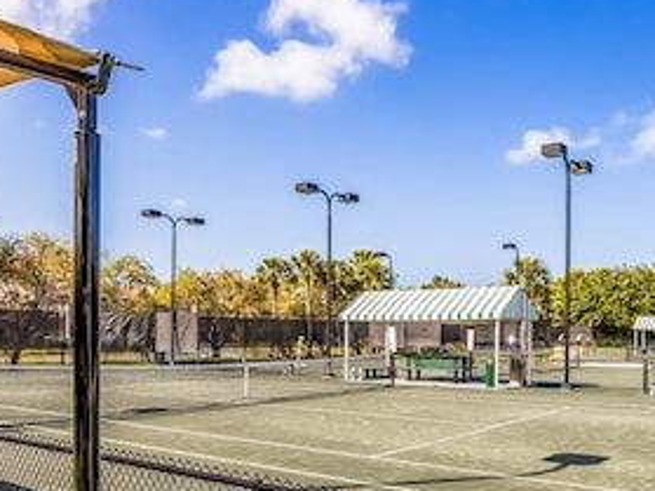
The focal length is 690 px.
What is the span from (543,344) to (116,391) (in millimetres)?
50473

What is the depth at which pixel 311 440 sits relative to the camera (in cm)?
1162

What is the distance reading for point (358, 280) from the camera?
67.3 m

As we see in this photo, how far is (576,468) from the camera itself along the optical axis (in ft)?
30.3

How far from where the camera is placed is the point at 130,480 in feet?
27.9

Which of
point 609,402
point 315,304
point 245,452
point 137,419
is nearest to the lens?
point 245,452

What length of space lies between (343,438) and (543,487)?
14.8ft

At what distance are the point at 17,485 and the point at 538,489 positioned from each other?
6157 mm

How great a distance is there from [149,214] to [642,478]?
30479mm

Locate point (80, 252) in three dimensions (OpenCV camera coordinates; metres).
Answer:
(-1.06, 0.05, 3.08)

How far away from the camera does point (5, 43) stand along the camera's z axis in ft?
9.82

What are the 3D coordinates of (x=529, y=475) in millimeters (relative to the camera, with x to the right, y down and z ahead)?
(2708, 3083, 8781)

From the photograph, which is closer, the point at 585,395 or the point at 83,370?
the point at 83,370

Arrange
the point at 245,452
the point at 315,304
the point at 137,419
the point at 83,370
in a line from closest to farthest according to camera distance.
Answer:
the point at 83,370 < the point at 245,452 < the point at 137,419 < the point at 315,304

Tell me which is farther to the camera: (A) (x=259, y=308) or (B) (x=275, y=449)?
(A) (x=259, y=308)

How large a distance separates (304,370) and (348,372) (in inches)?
208

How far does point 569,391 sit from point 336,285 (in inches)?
1860

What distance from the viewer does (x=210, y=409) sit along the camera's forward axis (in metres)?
15.8

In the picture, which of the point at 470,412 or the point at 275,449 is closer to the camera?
the point at 275,449

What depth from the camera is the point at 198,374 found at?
26692mm

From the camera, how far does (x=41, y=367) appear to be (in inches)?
1090

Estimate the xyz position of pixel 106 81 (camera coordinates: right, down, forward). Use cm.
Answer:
(-95, -69, 318)

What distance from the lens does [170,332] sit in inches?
1351
